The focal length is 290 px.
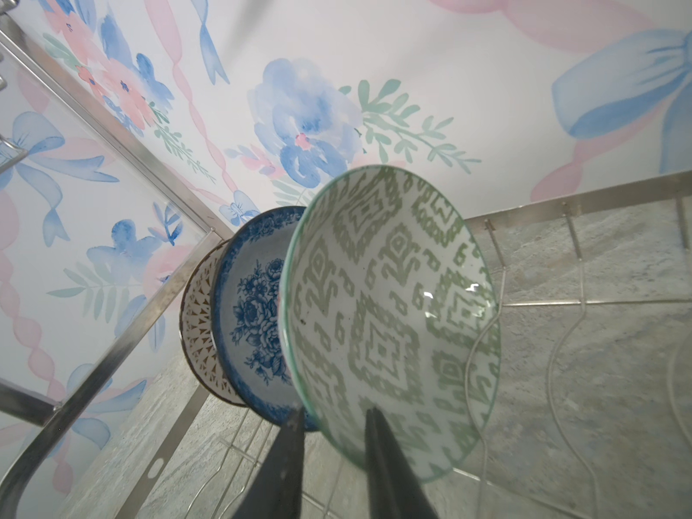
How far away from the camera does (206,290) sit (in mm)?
187

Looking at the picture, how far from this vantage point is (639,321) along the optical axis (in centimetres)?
16.1

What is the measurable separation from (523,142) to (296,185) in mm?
272

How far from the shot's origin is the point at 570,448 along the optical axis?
0.466 feet

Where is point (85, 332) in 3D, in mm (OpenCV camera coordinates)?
(-463, 122, 503)

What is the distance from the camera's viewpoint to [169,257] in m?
0.601

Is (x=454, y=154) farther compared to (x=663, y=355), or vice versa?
(x=454, y=154)

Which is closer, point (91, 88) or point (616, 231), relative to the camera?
point (616, 231)

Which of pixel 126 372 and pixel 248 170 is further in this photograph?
pixel 126 372

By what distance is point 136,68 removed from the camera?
1.276 ft

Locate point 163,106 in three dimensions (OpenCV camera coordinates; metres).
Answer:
(-0.271, -0.211, 0.423)

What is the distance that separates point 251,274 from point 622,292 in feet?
0.718

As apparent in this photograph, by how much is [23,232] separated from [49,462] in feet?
1.174

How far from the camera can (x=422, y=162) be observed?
0.287 m

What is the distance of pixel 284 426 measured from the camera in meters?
0.084

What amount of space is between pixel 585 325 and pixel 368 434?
0.536 ft

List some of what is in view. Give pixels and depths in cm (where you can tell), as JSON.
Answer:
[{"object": "green-grey patterned bowl", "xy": [390, 315]}, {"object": "white lattice bowl", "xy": [197, 323], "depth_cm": 18.0}, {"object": "blue floral bowl", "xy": [251, 315], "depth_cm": 17.3}]

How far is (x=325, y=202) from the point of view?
11.2 cm
